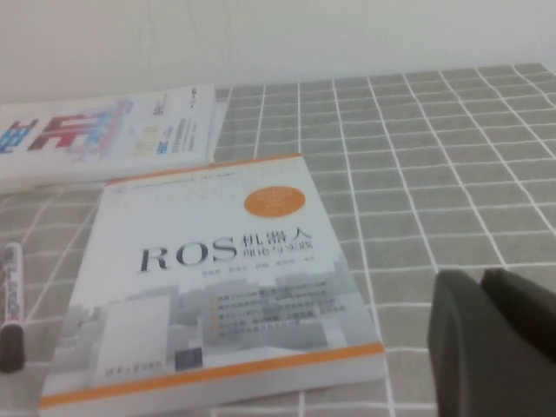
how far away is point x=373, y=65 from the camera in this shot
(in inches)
28.1 inches

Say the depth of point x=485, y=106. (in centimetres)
60.1 centimetres

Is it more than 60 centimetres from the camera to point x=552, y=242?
No

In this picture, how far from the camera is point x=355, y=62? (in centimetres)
71.3 centimetres

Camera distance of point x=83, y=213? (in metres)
0.483 metres

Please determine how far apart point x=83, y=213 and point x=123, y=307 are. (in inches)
7.0 inches

